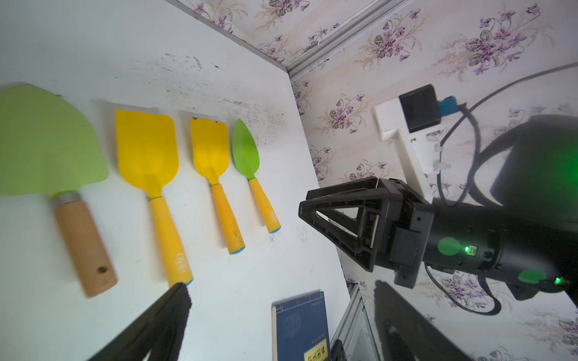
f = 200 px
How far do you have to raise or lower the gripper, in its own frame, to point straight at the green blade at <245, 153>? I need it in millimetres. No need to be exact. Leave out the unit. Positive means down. 53
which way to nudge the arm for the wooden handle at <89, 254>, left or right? left
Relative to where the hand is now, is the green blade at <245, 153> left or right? left
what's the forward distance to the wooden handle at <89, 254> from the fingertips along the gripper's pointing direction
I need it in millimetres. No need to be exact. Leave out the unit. 68
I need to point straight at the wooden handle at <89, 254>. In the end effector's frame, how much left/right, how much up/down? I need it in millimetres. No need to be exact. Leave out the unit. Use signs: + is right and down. (-173, 49)
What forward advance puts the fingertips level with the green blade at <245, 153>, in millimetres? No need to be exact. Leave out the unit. 316
